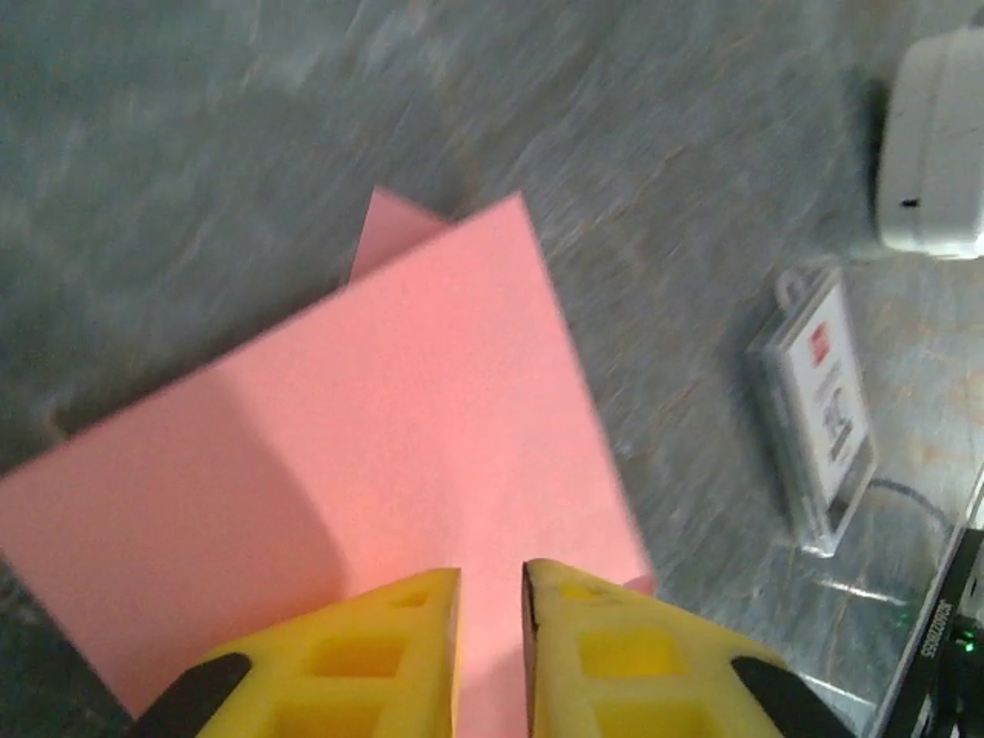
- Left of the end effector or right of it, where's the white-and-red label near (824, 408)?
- right
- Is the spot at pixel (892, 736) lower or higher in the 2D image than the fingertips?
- lower
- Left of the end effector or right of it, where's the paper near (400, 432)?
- left
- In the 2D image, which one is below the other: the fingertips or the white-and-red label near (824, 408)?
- the fingertips
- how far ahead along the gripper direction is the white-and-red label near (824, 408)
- 4 in
